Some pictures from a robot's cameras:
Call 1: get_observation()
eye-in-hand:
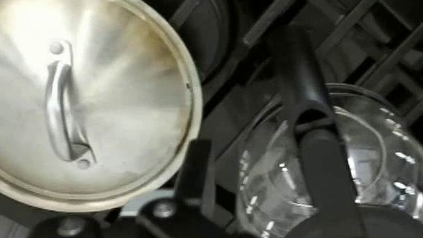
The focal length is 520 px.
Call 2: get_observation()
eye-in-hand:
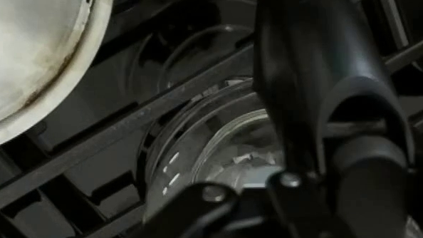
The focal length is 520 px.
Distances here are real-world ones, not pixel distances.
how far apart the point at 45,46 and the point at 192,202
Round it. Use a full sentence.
As the crow flies, the point at 45,46 to the point at 192,202 is 0.15 metres.
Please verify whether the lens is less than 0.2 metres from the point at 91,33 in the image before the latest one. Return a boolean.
False
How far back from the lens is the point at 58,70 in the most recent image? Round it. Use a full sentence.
The photo places the point at 58,70 in the most recent image at a depth of 0.24 metres.
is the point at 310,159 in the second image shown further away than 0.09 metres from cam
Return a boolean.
True
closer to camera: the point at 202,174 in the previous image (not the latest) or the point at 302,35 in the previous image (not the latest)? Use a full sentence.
Of the point at 202,174 in the previous image (not the latest) and the point at 302,35 in the previous image (not the latest), the camera is closer to the point at 202,174 in the previous image (not the latest).
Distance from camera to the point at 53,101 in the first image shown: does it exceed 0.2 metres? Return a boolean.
True
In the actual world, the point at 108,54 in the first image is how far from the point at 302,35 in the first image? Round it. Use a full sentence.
As the crow flies, the point at 108,54 in the first image to the point at 302,35 in the first image is 0.14 metres.
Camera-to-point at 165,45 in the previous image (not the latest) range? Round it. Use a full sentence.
The estimated depth of the point at 165,45 in the previous image (not the latest) from the camera is 0.39 metres.
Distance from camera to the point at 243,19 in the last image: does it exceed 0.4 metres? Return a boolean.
False
